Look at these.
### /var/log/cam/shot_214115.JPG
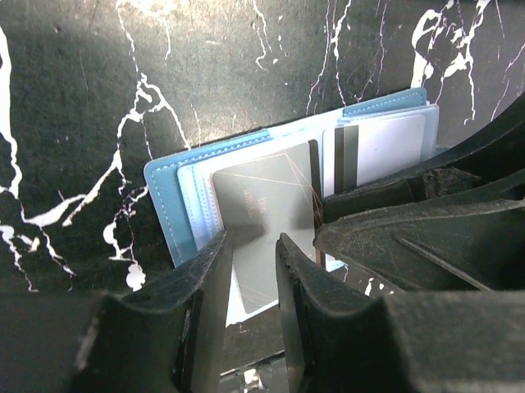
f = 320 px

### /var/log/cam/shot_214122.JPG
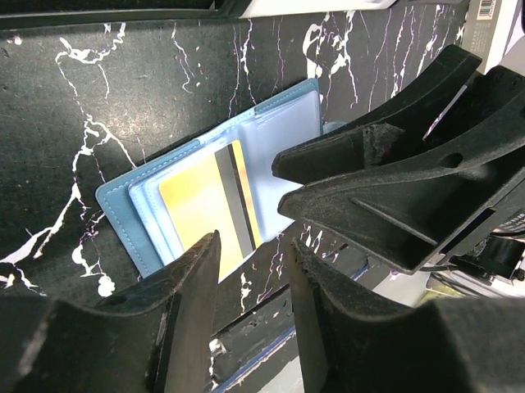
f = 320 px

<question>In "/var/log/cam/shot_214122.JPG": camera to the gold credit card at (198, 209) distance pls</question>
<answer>Estimated at 17.9 centimetres.</answer>
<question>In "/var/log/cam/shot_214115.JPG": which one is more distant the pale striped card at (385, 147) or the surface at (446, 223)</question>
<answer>The pale striped card at (385, 147) is further away.</answer>
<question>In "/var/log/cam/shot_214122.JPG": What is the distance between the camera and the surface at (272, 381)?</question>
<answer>The camera is 35.5 centimetres from the surface at (272, 381).</answer>
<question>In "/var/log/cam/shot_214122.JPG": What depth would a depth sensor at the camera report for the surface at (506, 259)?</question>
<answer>Roughly 39.3 centimetres.</answer>
